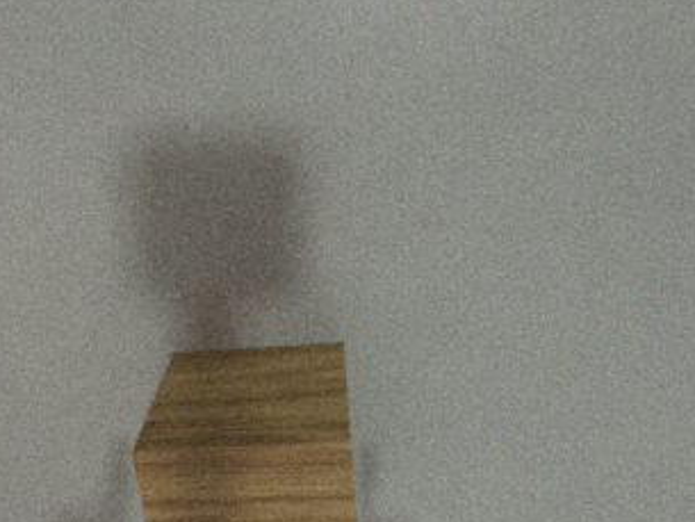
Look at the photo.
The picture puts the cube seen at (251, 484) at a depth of 7 in.
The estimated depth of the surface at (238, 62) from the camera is 8 in.
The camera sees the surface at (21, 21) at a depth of 8 in.
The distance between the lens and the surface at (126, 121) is 8 in.
